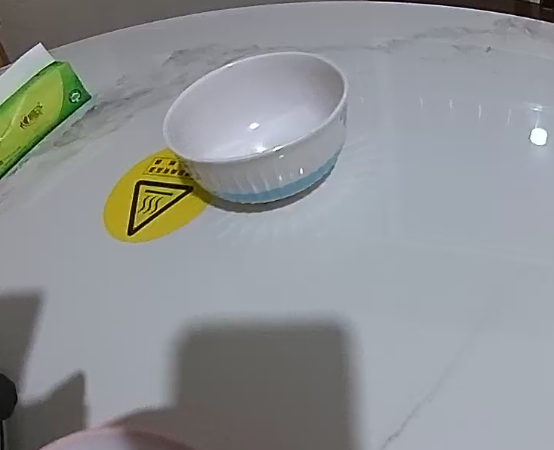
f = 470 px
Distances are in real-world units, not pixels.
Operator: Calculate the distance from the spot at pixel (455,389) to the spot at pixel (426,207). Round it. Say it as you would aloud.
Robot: twelve centimetres
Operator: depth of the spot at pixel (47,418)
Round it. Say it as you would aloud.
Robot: twenty-four centimetres
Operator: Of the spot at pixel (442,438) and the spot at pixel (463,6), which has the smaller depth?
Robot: the spot at pixel (442,438)
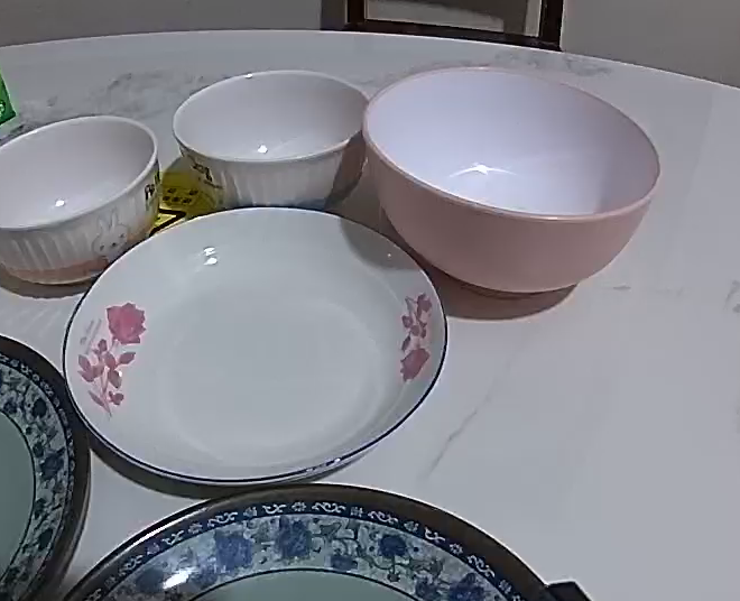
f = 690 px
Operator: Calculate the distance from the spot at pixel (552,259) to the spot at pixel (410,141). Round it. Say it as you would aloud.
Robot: twelve centimetres
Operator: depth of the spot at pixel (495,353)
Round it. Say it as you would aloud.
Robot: thirty-three centimetres
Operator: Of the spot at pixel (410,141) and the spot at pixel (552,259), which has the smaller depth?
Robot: the spot at pixel (552,259)
